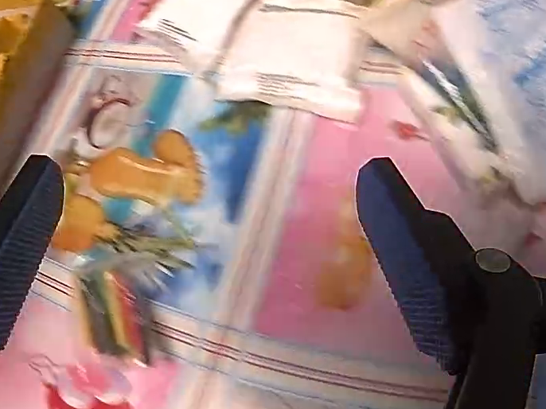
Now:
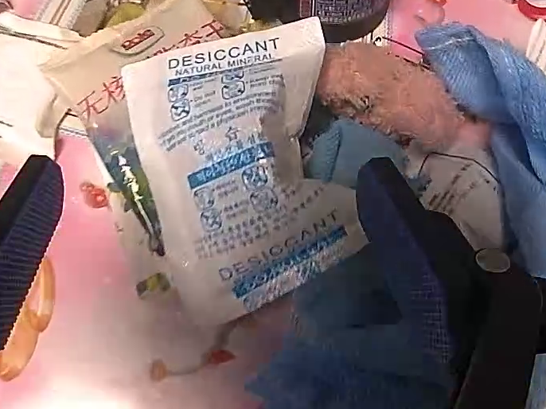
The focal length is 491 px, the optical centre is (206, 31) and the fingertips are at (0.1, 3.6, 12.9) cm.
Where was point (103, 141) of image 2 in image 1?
[433, 71]
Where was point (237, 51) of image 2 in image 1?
out of view
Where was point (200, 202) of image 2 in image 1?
[529, 97]
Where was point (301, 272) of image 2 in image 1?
out of view
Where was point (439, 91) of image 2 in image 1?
out of view
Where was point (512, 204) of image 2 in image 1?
out of view
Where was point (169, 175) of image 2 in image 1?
[499, 83]
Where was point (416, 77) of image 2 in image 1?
out of view
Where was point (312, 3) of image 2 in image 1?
out of view
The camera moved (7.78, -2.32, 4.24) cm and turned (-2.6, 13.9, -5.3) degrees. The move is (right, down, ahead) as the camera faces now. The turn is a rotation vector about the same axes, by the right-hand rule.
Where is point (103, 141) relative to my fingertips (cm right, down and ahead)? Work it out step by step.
Same point in image 1: (433, 71)
Lens distortion: too large to triangulate
Estimated depth ≈ 15.7 cm
Right of the camera = (x − centre x) × depth / focal length = (103 − 206) × 15.7 / 491 = -3.3 cm
Down from the camera = (y − centre y) × depth / focal length = (141 − 31) × 15.7 / 491 = 3.5 cm
Offset = (right, down, depth) − fingertips = (-3.3, 3.5, 15.7) − (0.1, 3.6, 12.9) = (-3.4, -0.1, 2.8) cm
If I closed now, would that point be between the fingertips? no
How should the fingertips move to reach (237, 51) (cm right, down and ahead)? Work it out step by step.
Same point in image 1: out of view, so can't triangulate
Estimated depth ≈ 15.3 cm
Right of the camera = (x − centre x) × depth / focal length = (237 − 206) × 15.3 / 491 = 1.0 cm
Down from the camera = (y − centre y) × depth / focal length = (51 − 31) × 15.3 / 491 = 0.6 cm
Offset = (right, down, depth) − fingertips = (1.0, 0.6, 15.3) − (0.1, 3.6, 12.9) = (0.9, -3.0, 2.4) cm
If I closed now, would that point be between the fingertips? no
